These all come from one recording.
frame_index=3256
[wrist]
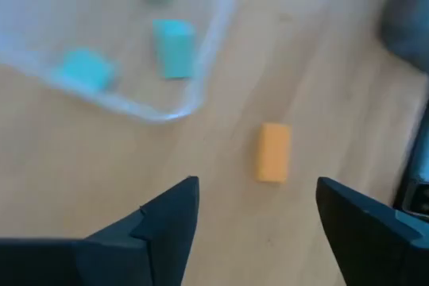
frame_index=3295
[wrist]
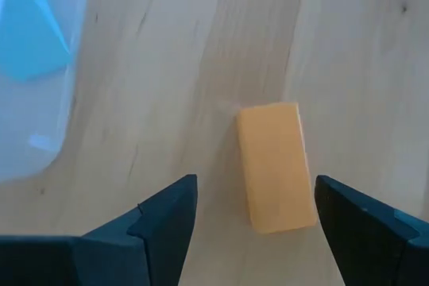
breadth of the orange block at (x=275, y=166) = 3 cm.
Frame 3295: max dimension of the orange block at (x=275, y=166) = 6 cm.
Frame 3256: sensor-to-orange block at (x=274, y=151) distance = 28 cm.
